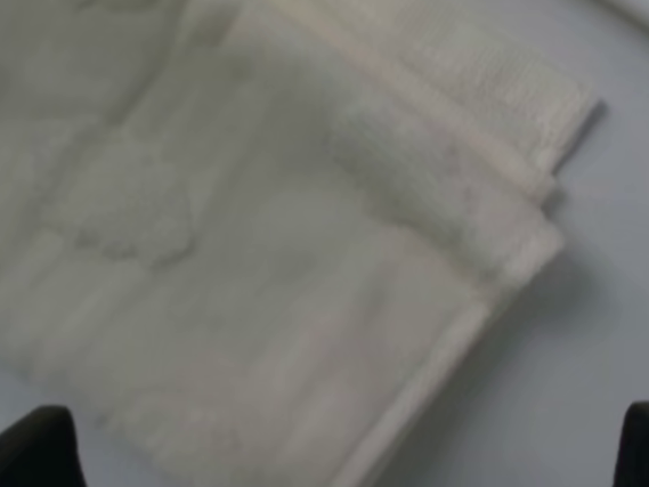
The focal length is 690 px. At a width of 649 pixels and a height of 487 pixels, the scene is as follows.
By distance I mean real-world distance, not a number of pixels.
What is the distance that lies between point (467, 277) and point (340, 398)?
0.045 meters

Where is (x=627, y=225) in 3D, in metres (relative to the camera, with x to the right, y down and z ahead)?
(0.075, -0.004, 0.173)

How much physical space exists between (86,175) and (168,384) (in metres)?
0.058

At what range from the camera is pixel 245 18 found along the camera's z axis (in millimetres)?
168

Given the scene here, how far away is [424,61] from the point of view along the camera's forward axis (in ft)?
0.554

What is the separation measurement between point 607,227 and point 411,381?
0.062 m

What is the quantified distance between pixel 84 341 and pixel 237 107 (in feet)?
0.237

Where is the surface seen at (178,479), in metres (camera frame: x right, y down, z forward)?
(-0.038, 0.062, 0.183)

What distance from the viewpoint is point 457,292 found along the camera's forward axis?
0.173 meters

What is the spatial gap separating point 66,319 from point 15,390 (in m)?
0.026

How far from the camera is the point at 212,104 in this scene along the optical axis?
0.172 m

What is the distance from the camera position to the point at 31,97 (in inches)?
7.01

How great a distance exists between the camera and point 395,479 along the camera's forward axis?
179 mm

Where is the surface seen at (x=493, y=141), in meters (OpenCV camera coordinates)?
(0.041, -0.025, 0.169)

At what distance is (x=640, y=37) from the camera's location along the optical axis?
17.1 cm

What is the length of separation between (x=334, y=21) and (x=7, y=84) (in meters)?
0.084

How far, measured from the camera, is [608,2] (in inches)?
6.67

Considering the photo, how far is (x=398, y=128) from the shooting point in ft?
0.544
